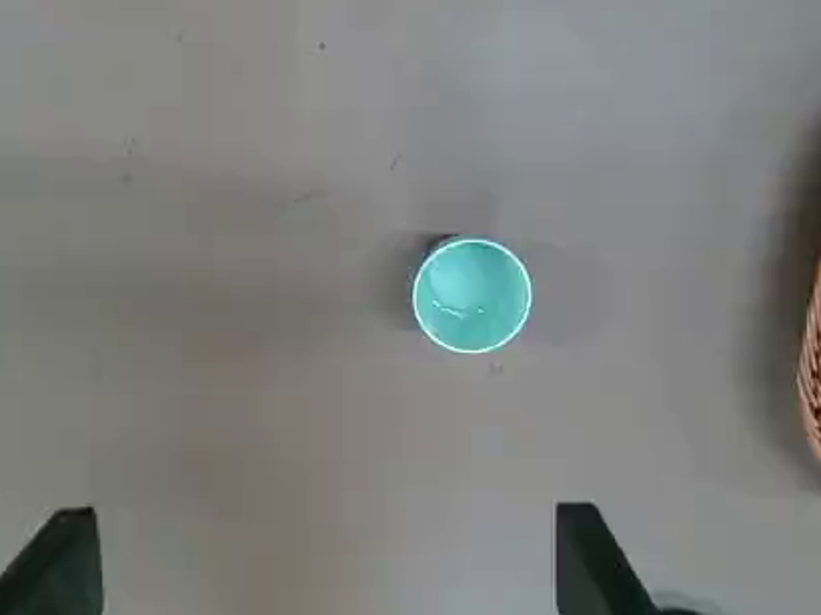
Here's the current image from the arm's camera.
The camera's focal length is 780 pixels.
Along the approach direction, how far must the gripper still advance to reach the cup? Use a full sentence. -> In the pointing direction, the distance still to close between the jaws and the cup is 408 mm.
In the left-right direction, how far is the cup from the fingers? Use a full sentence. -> Measured left/right from the fingertips, the cup sits 76 mm right.
